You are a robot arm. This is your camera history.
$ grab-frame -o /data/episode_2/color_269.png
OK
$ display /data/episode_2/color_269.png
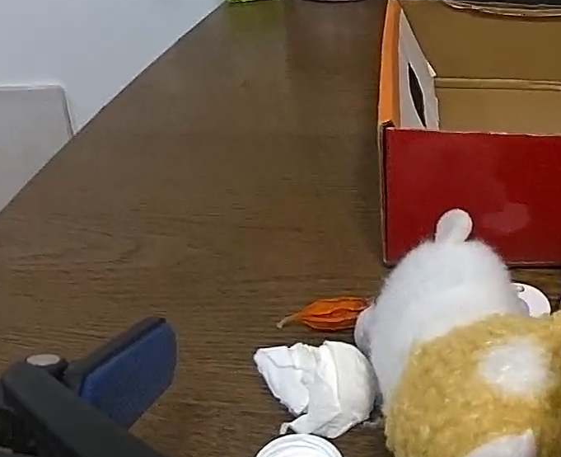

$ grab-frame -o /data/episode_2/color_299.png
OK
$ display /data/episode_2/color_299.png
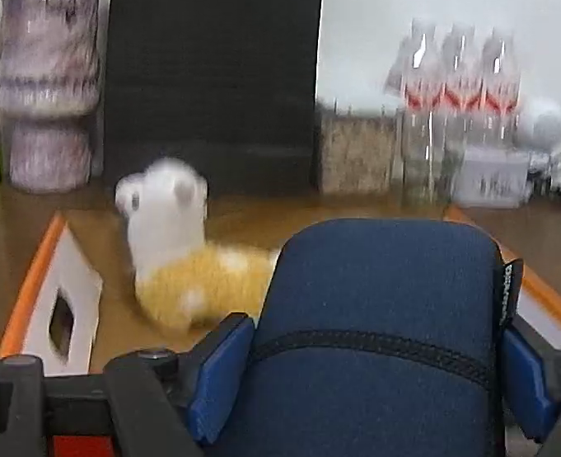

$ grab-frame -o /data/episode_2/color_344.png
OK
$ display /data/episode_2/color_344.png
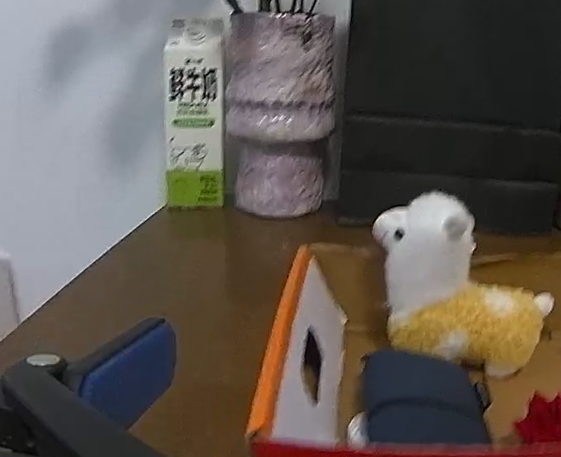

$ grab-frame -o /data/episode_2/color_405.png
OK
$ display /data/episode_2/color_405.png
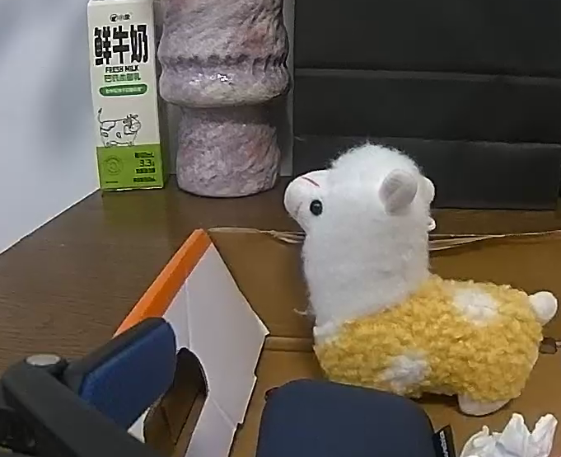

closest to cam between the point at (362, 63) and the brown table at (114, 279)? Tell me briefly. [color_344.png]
The brown table at (114, 279), it seems.
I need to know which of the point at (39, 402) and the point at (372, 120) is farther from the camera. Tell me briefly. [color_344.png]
My answer is the point at (372, 120).
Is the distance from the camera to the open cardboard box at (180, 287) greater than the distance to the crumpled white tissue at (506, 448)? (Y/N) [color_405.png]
Y
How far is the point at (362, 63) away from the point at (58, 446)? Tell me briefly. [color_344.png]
It's about 643 mm.
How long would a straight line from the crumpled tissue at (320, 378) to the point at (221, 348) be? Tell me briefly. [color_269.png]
That's roughly 62 mm.
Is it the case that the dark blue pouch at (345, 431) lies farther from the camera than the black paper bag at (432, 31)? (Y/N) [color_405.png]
N
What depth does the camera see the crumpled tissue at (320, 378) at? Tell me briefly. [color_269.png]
The crumpled tissue at (320, 378) sits about 211 mm away.
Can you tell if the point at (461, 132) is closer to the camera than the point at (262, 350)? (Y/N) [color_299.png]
N
